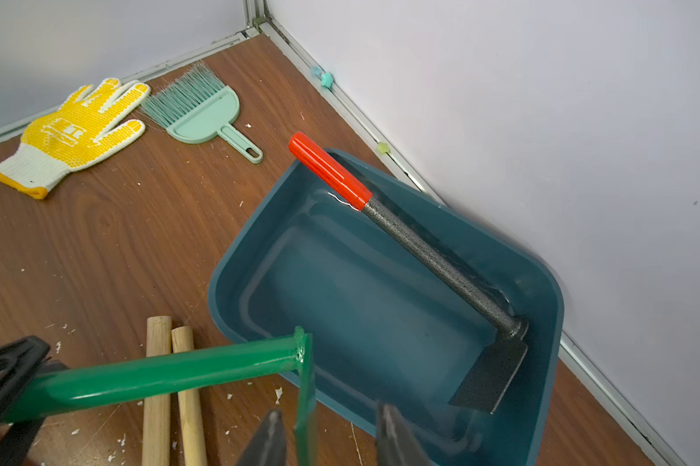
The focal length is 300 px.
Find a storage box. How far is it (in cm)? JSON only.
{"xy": [342, 289], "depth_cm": 38.9}
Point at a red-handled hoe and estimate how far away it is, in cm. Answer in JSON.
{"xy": [434, 266], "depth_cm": 35.7}
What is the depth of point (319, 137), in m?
0.49
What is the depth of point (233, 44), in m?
0.56
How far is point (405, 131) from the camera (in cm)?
44.0
